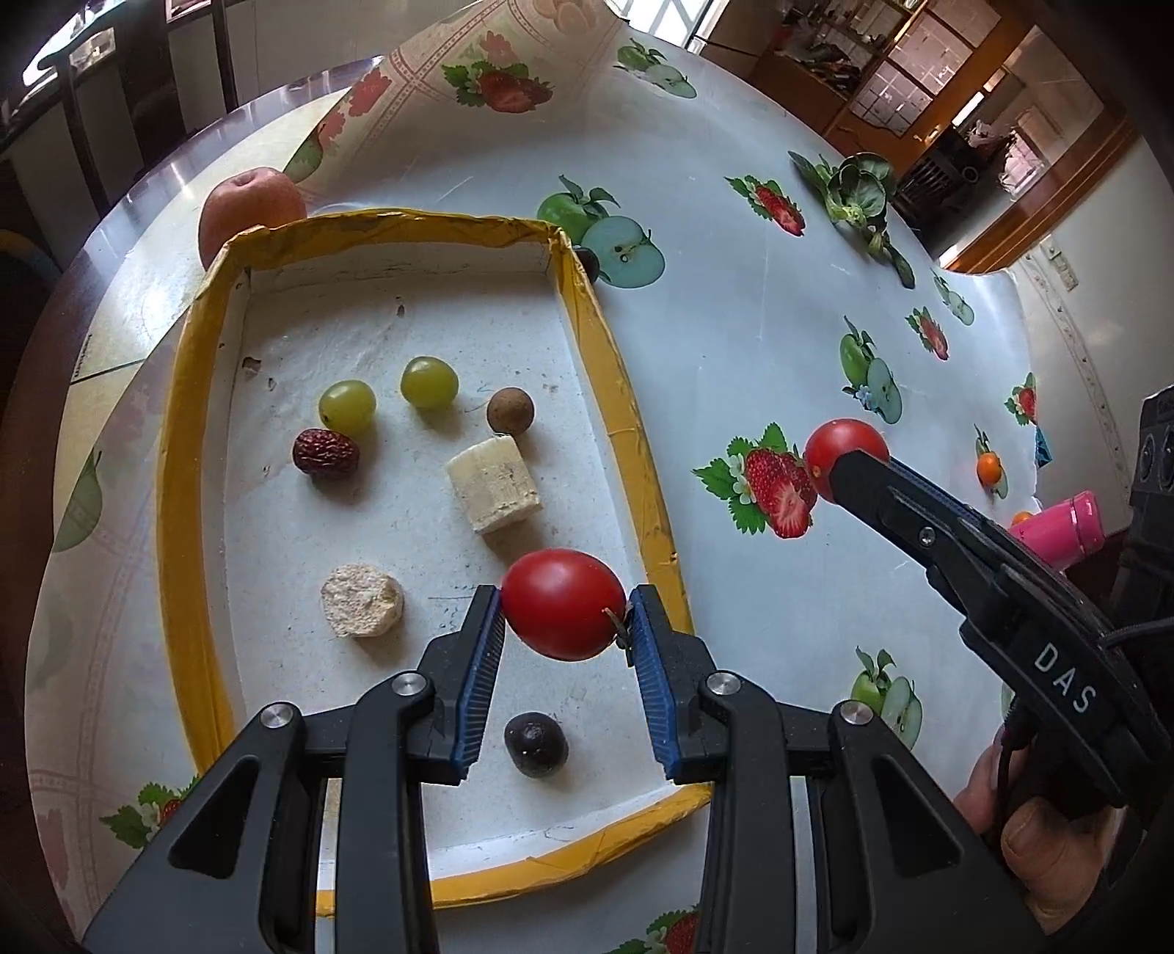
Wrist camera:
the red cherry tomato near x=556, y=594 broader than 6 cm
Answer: Nope
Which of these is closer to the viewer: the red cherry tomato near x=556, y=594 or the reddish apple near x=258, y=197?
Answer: The red cherry tomato
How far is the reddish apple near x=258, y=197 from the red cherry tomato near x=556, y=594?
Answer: Roughly 24.1 cm
